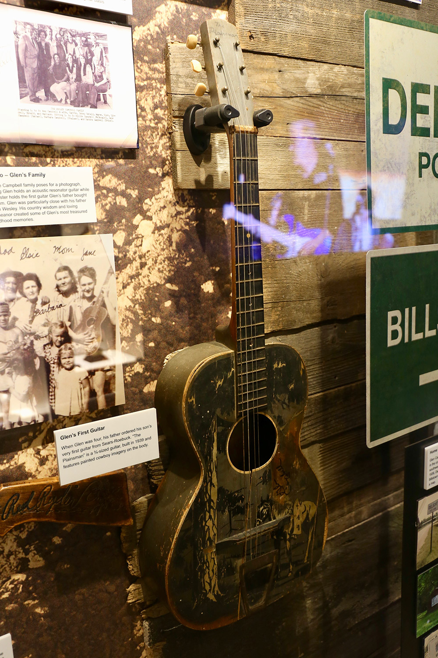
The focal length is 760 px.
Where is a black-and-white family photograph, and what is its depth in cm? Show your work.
Position in the image: (62, 66)
Edge pixels: (15, 43), (110, 89)
Size in the image = sqrt((110 - 15)**2 + (89 - 43)**2) = 106 px
Real size ~ 14.4 cm
Depth = focal length * real size / size in the image = 760 * 14.4 / 106 = 103.2 cm
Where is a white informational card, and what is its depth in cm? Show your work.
Position in the image: (106, 445)
Edge pixels: (58, 460), (156, 429)
Size in the image = sqrt((156 - 58)**2 + (460 - 429)**2) = 103 px
Real size ~ 14.7 cm
Depth = focal length * real size / size in the image = 760 * 14.7 / 103 = 108.5 cm
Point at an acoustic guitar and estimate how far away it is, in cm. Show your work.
Position in the image: (231, 424)
Edge pixels: (226, 622), (235, 33)
Size in the image = sqrt((235 - 226)**2 + (622 - 33)**2) = 589 px
Real size ~ 87.3 cm
Depth = focal length * real size / size in the image = 760 * 87.3 / 589 = 112.6 cm
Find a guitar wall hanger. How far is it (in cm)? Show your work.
Position in the image: (212, 122)
Edge pixels: (182, 131), (270, 110)
Size in the image = sqrt((270 - 182)**2 + (131 - 110)**2) = 90 px
Real size ~ 13.3 cm
Depth = focal length * real size / size in the image = 760 * 13.3 / 90 = 112.3 cm
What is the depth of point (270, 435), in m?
1.191
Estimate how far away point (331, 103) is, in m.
1.333
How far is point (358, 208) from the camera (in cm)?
140.4
